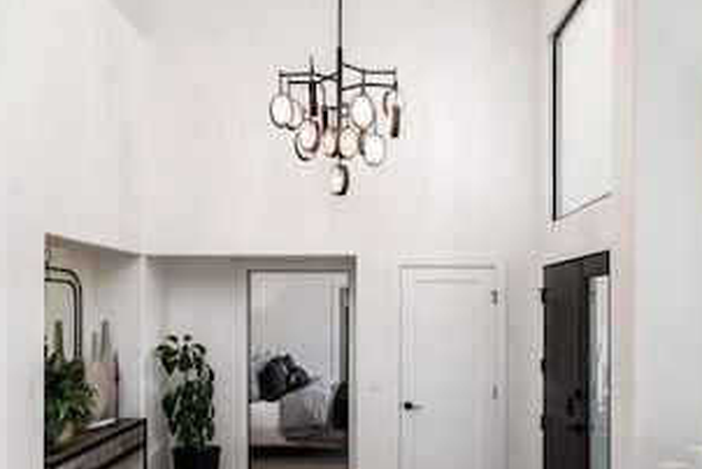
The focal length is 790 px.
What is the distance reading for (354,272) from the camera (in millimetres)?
6505

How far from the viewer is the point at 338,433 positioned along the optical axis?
8775 mm

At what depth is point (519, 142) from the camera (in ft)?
20.2

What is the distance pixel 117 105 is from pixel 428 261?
8.15 feet

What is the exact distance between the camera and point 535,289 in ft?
20.0

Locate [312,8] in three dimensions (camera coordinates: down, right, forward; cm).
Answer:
(-172, -27, 631)

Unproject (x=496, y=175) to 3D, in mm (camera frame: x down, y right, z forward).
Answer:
(-456, 1148, 6173)

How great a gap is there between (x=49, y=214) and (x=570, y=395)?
10.9 ft

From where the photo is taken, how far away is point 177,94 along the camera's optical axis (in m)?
6.32

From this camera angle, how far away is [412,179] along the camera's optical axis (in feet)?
20.3

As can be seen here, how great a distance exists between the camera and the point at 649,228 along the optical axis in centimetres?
395

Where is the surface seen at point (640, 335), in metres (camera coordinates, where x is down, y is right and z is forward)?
(0.52, 1.48, 3.89)

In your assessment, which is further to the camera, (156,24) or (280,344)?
(280,344)

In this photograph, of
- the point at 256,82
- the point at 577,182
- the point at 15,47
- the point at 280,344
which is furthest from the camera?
the point at 280,344

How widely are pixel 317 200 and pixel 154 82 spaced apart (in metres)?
1.52

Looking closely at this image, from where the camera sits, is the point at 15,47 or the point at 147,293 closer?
the point at 15,47

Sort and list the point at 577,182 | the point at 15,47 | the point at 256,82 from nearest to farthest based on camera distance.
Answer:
the point at 15,47 < the point at 577,182 < the point at 256,82

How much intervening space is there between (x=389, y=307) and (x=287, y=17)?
236 centimetres

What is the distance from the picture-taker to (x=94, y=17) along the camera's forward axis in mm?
5447

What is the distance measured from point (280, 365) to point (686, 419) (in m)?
6.35

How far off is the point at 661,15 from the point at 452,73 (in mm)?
2328

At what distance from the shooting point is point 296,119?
4.58 m

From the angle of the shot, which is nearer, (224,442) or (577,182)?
(577,182)
